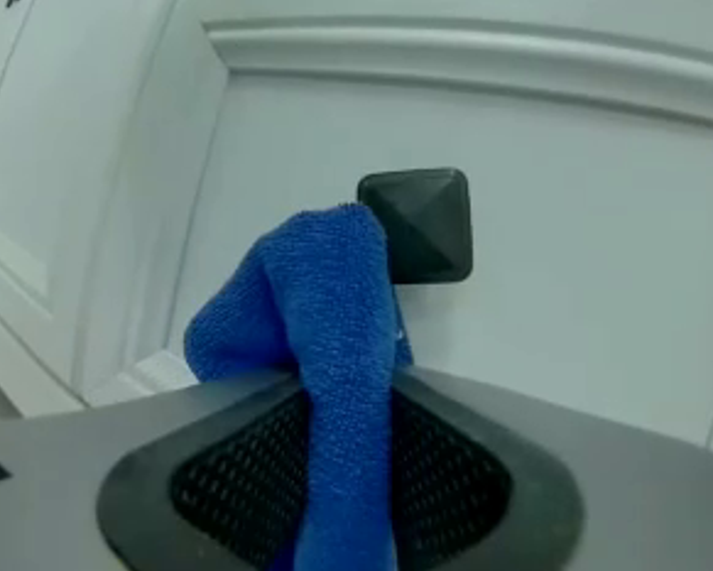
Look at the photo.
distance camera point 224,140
134 millimetres
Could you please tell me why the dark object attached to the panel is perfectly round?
It is actually not round; it has a square shape with rounded corners.
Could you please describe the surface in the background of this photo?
The background is a pale, white or light grey panelled surface with raised moulding.
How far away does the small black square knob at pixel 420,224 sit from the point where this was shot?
94 millimetres
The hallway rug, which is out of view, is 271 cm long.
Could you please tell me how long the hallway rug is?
271 cm
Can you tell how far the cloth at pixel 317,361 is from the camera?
96 millimetres
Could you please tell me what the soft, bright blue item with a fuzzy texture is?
A blue cloth
